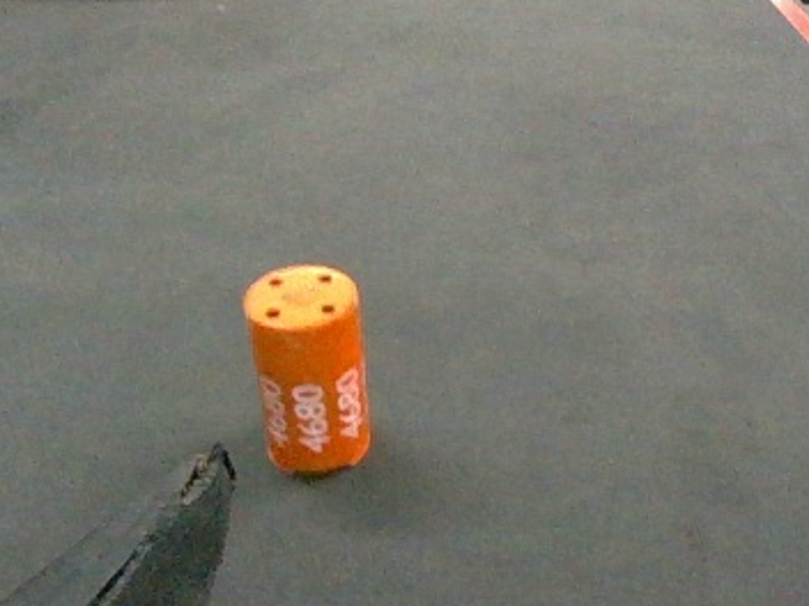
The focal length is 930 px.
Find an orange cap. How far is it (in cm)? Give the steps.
Pixel: (306, 370)
Edge pixels: (295, 265), (329, 471)
Apparent span = √((329 − 295)² + (471 − 265)²) = 209 px
Physical span ≈ 8.8 cm
Depth = focal length × physical span / apparent span = 930 × 8.8 / 209 = 39.2 cm
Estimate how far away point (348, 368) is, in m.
0.374
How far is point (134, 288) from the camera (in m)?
0.525
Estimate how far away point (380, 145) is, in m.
0.721
